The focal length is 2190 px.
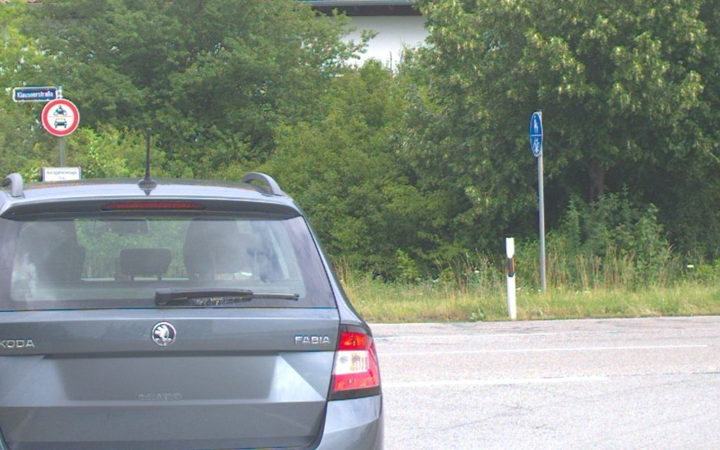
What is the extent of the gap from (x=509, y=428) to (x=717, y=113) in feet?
78.0

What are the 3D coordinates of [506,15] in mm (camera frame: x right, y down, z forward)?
(2324, -3308, 34834)

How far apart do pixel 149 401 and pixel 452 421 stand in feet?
21.0

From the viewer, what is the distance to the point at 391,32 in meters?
44.8

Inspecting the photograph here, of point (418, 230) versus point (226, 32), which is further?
point (226, 32)

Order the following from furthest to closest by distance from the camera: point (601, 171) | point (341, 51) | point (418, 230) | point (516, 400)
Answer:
point (341, 51), point (601, 171), point (418, 230), point (516, 400)

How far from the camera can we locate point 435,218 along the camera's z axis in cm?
3788

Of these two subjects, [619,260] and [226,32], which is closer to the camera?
[619,260]

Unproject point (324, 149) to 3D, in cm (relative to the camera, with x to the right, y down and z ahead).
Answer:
(-67, -140, 4113)

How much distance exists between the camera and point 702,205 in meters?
37.6

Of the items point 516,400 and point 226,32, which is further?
point 226,32

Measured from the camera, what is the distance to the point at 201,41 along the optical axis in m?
41.6

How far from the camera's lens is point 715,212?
3943cm

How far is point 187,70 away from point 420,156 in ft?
19.3

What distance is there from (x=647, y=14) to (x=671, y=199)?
301 inches

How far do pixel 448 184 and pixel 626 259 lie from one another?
4.50 m

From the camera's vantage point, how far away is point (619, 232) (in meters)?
34.8

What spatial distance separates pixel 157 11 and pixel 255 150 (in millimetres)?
3195

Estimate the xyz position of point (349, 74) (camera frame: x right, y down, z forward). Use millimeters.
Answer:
(-216, -3031, 44457)

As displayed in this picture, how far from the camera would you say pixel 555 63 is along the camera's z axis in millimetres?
34417

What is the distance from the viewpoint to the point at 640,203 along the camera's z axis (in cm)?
3597

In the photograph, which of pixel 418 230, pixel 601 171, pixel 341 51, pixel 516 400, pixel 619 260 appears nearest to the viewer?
pixel 516 400

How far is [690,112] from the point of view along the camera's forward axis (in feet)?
115
